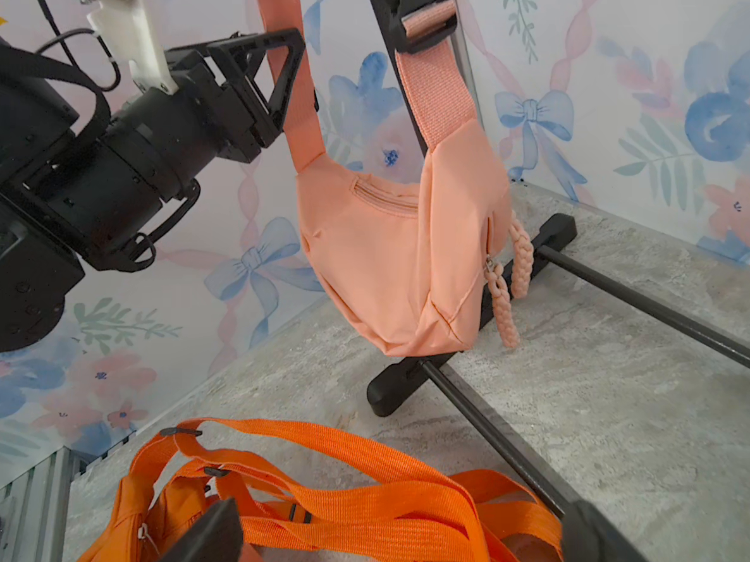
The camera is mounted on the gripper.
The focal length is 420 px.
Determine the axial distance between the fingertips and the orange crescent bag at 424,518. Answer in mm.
Roughly 131 millimeters
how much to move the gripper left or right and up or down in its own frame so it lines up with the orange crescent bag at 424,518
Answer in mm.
Right: 10 millimeters, down: 178 millimeters
